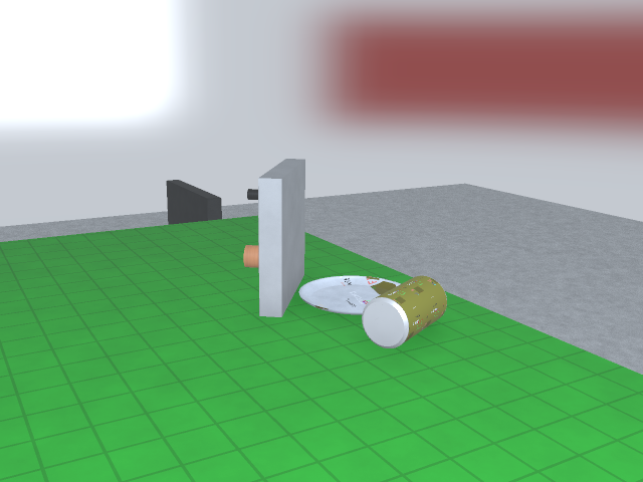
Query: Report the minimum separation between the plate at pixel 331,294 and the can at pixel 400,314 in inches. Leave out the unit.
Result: 0.4
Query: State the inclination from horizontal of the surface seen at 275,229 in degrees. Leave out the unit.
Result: 90
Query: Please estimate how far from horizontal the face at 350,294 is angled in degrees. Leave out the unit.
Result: 0
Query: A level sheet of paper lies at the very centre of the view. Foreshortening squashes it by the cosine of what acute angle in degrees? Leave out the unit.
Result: 76
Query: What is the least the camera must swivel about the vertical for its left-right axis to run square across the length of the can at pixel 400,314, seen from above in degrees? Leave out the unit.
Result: 34
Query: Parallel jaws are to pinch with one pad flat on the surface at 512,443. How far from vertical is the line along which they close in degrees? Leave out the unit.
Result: 0
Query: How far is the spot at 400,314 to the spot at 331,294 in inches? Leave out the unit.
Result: 9.1
